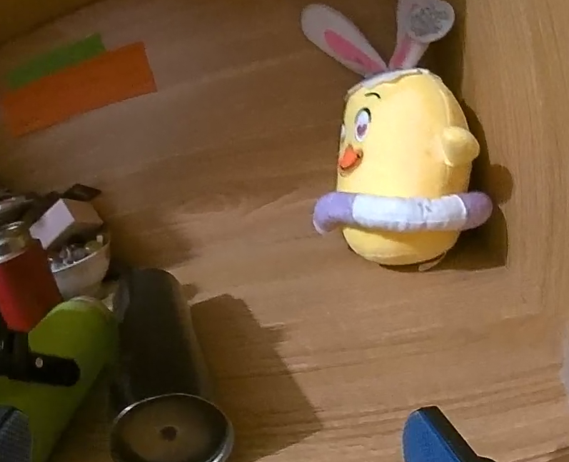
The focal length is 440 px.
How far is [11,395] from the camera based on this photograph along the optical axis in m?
0.200

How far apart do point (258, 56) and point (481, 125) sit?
0.248m

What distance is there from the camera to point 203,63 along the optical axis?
1.546ft

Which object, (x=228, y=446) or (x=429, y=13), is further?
(x=429, y=13)

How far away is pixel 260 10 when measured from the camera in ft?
1.471

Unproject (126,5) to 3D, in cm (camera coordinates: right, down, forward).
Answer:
(-17.2, -27.1, 44.5)

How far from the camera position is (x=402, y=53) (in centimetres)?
39.3

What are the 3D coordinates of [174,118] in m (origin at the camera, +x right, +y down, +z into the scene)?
(-0.124, -0.134, 0.493)

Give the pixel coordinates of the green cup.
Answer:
(70, 335)

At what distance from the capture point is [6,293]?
1.058 ft

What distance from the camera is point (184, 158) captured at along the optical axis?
50.9cm

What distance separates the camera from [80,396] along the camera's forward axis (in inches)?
10.03

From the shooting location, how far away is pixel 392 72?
37.6cm

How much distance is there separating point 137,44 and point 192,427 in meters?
0.429

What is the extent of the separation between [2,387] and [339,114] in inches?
16.69

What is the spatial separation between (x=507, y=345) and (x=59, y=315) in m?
0.329

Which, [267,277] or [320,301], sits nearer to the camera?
[320,301]

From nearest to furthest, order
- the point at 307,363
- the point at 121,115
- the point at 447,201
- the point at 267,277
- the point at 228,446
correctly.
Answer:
the point at 228,446 → the point at 307,363 → the point at 447,201 → the point at 267,277 → the point at 121,115
